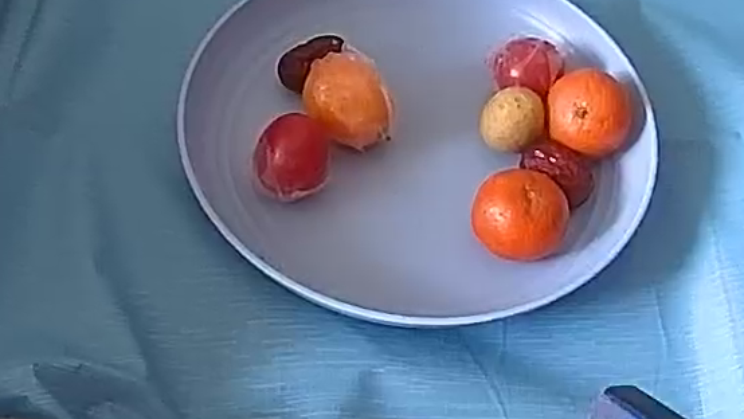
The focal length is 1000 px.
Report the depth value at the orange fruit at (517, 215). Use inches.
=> roughly 14.5 in
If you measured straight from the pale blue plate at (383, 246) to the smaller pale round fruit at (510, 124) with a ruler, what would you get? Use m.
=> roughly 0.074 m
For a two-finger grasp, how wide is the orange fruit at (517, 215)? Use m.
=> roughly 0.037 m
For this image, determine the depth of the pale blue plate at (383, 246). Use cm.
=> roughly 38.8 cm
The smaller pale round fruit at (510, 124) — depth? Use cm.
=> roughly 40.2 cm
